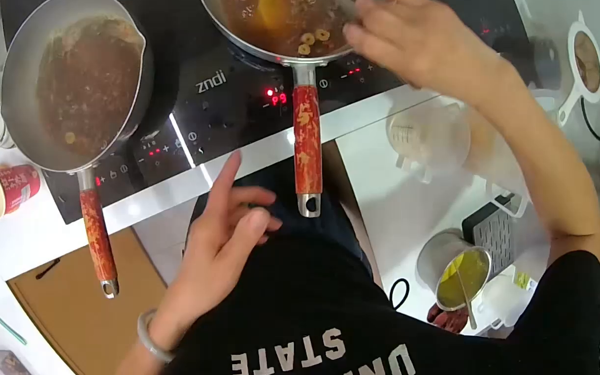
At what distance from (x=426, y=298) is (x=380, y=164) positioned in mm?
351

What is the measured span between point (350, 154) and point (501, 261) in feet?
1.51

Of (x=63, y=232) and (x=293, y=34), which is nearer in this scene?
(x=293, y=34)

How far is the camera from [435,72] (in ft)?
0.66

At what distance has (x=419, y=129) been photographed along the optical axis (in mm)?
511

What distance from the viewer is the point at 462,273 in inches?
22.53

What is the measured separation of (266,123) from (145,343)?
302 millimetres

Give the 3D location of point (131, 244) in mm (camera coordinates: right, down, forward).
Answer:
(-717, 253, 1135)

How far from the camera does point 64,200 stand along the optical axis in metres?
0.35

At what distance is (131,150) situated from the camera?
358 mm

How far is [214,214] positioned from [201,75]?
196 millimetres

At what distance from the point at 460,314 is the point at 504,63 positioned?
647mm

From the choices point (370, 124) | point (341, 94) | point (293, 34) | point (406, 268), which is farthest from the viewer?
point (406, 268)

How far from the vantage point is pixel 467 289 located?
546mm

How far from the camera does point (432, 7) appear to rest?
0.19m

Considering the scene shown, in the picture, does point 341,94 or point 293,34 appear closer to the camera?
point 293,34

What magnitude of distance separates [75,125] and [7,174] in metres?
0.18

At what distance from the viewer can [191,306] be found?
9.59 inches

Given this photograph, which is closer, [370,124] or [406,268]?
[370,124]

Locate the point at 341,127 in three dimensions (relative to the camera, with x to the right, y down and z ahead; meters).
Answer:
(0.070, -0.098, 0.491)

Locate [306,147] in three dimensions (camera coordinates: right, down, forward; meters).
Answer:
(0.007, -0.039, 0.293)

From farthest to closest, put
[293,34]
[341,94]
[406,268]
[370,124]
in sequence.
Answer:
[406,268]
[370,124]
[341,94]
[293,34]

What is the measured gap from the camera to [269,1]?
326 mm
